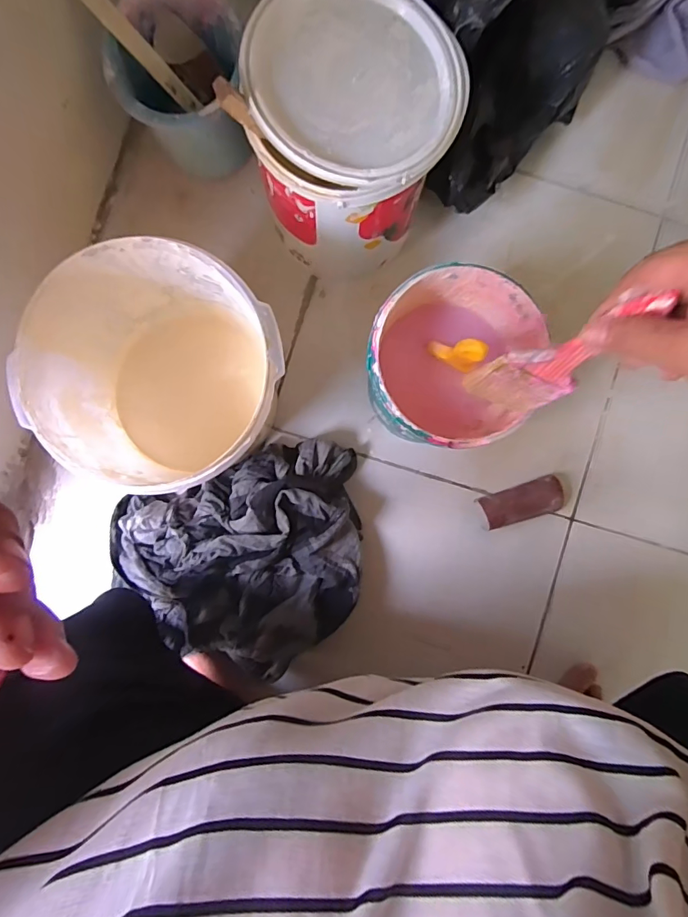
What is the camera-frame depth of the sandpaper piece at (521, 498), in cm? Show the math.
Edges: (484, 517), (565, 489)
Actual span across the line of sight ~ 10.3 cm
Span in pixels = sqrt((565 - 484)**2 + (517 - 489)**2) = 86 px
Focal length ~ 450 px
Distance from the camera = focal length * actual span / span in pixels = 450 * 10.3 / 86 = 53.9 cm
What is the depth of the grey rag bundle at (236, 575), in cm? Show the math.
Edges: (110, 560), (361, 560)
Actual span across the line of sight ~ 28.8 cm
Span in pixels = 361 - 110 = 251 px
Distance from the camera = focal length * actual span / span in pixels = 450 * 28.8 / 251 = 51.6 cm
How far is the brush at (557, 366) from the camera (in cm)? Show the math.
Edges: (469, 393), (679, 298)
Actual span across the line of sight ~ 15.8 cm
Span in pixels = sqrt((679 - 469)**2 + (393 - 298)**2) = 230 px
Distance from the camera = focal length * actual span / span in pixels = 450 * 15.8 / 230 = 30.9 cm
